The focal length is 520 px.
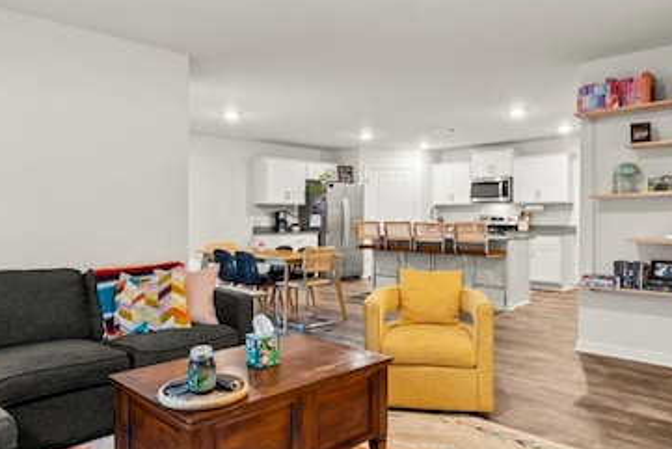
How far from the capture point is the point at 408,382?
126 inches

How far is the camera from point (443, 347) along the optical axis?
10.3ft

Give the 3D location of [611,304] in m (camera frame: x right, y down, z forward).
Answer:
(2.33, 0.68, 4.43)

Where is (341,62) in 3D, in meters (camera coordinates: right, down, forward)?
(0.05, -1.38, 4.46)

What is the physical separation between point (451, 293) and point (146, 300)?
2.00m

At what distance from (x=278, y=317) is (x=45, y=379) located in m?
3.46

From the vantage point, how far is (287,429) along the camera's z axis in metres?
2.14

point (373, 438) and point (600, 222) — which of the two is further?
point (600, 222)

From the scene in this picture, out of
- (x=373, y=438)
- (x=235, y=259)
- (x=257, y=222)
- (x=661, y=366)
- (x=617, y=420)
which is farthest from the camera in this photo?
(x=257, y=222)

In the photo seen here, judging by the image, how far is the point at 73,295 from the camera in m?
3.26

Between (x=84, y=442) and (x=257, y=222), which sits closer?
(x=84, y=442)

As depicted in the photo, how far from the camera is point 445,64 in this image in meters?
4.51

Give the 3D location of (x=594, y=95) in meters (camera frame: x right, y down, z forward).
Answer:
(2.14, -1.06, 4.33)

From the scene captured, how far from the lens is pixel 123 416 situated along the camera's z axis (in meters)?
2.25

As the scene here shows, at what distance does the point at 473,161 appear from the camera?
362 inches

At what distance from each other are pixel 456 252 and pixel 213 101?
11.3 feet

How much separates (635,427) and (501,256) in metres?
3.48

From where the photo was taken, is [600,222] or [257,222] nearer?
[600,222]

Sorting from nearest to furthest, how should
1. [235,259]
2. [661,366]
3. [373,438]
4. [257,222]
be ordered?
[373,438], [661,366], [235,259], [257,222]

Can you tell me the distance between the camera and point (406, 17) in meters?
3.45

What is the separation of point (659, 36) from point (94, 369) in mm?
4374

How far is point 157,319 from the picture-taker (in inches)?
130

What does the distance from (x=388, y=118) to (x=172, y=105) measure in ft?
11.4
